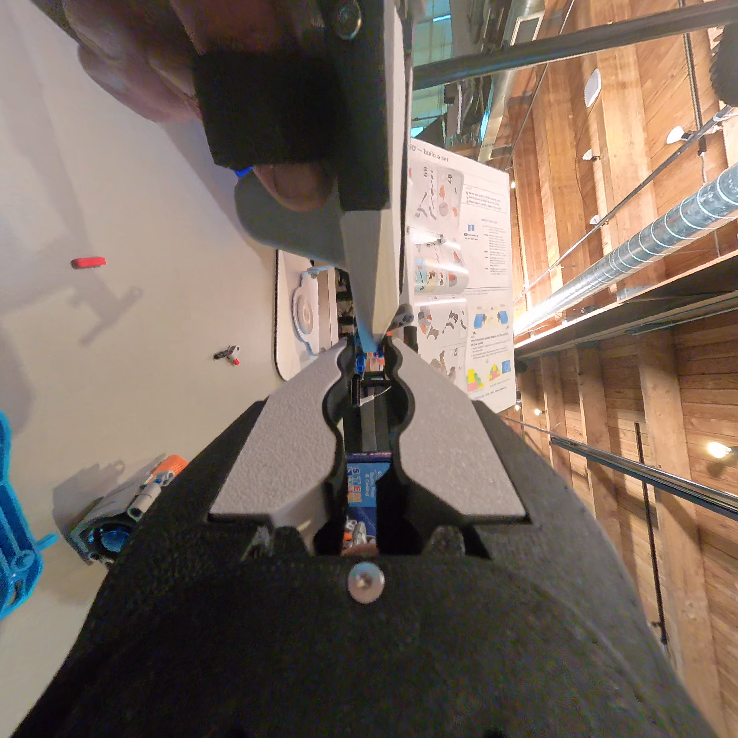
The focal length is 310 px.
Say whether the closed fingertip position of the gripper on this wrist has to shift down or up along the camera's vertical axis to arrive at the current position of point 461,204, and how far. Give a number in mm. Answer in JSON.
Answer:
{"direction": "up", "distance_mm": 245}

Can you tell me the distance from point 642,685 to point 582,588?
12 millimetres

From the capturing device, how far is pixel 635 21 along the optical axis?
768 mm

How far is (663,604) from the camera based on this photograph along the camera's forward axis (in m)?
3.147

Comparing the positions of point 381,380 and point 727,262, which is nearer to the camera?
point 381,380

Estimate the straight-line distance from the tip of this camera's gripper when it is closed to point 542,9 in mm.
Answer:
6321

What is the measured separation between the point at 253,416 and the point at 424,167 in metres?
0.468

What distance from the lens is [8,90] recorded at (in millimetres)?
145

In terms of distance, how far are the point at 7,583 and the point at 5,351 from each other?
0.095 m

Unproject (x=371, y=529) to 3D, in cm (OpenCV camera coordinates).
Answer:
(0.4, 22.0, 42.6)

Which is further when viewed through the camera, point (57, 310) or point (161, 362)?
point (161, 362)

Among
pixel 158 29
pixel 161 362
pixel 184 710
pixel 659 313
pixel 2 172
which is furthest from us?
pixel 659 313

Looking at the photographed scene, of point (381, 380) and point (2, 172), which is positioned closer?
point (2, 172)

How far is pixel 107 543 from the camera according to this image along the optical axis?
15.3cm

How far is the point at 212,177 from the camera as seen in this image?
11.65 inches

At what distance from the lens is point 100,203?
0.185m

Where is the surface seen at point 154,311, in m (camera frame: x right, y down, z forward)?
(-0.151, -0.040, 0.218)

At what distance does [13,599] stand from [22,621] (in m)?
0.012

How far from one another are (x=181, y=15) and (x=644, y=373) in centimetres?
406.6

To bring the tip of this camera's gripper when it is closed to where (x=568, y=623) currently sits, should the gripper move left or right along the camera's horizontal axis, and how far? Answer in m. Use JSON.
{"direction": "right", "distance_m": 0.029}

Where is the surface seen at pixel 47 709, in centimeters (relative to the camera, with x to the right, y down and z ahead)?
(-4.2, 4.4, 4.0)

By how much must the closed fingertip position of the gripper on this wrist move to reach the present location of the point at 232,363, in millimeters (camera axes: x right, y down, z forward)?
(-136, 10, 154)

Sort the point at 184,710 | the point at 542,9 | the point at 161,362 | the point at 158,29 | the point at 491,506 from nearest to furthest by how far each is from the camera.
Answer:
the point at 184,710 < the point at 491,506 < the point at 158,29 < the point at 161,362 < the point at 542,9

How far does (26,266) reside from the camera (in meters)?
0.146

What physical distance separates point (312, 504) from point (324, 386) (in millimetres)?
40

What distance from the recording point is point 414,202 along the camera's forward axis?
16.91 inches

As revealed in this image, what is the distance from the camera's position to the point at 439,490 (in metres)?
0.068
